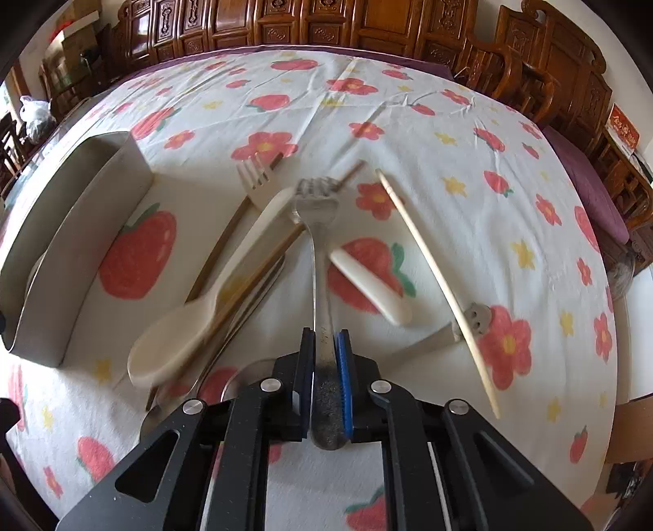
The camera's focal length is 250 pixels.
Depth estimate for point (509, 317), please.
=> 0.137 metres
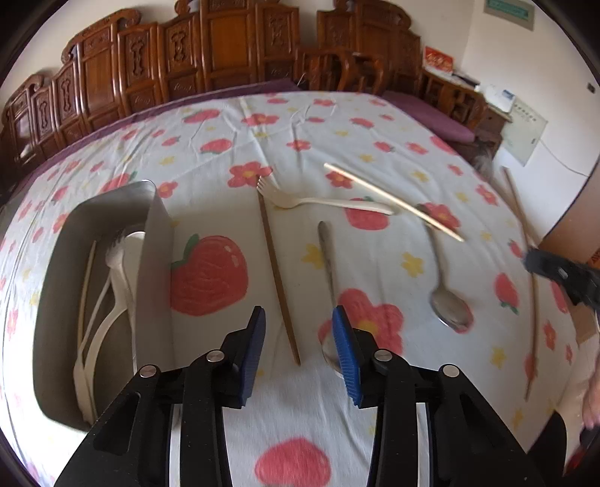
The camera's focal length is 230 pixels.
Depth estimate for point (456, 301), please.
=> 0.179 metres
